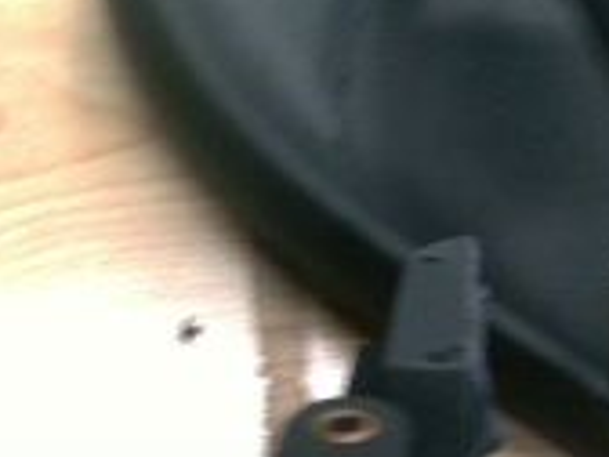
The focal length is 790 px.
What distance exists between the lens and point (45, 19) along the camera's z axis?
168mm

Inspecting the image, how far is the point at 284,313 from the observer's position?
0.14 m

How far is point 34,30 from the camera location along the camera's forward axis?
0.546 feet

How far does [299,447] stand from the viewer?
0.07m

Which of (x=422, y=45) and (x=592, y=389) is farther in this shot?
(x=422, y=45)

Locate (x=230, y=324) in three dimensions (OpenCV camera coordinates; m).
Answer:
(-0.012, 0.017, 0.144)

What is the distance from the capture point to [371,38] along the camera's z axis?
160 mm

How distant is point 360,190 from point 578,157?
0.05 meters

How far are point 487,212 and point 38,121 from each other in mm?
83

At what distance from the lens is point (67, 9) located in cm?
16.9

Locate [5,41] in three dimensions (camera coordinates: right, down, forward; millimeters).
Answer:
(-54, -34, 165)

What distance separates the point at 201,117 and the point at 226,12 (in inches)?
0.84

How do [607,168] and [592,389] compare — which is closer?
[592,389]

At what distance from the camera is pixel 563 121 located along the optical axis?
150 millimetres

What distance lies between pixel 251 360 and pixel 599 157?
0.07 meters

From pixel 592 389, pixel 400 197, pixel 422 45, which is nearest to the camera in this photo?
pixel 592 389

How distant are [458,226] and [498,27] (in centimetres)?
5.5

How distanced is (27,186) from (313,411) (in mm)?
95

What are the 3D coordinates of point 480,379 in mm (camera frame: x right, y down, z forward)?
(18, 16, 80)

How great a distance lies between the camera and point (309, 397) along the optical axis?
5.47 inches

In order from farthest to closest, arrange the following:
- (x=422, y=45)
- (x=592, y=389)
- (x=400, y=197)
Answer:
(x=422, y=45)
(x=400, y=197)
(x=592, y=389)

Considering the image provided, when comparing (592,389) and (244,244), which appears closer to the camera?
(592,389)

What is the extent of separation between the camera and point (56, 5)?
0.17 meters
